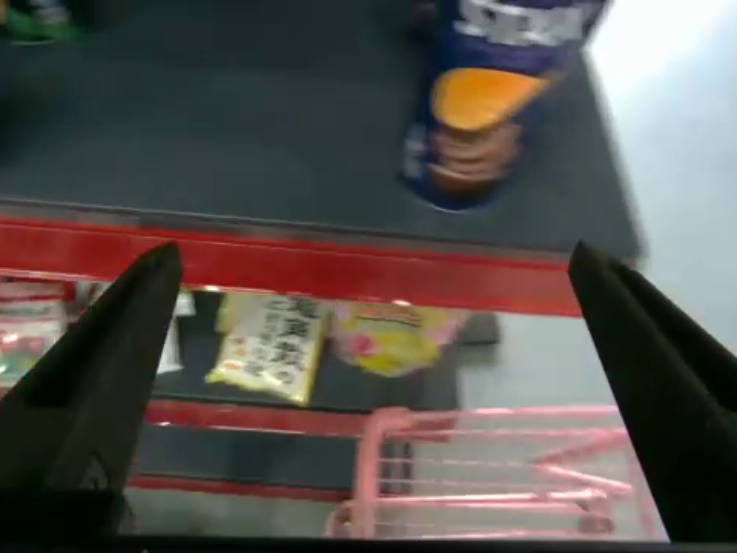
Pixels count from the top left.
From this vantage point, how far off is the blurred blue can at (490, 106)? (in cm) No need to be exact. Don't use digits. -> Twenty-five centimetres
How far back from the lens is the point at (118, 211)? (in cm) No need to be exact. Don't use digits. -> Twenty-nine centimetres
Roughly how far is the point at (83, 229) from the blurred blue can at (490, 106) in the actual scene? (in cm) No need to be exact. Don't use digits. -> Twenty-four centimetres
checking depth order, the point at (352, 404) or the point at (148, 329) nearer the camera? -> The point at (148, 329)
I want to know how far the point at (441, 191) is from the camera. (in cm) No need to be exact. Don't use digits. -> Thirty centimetres
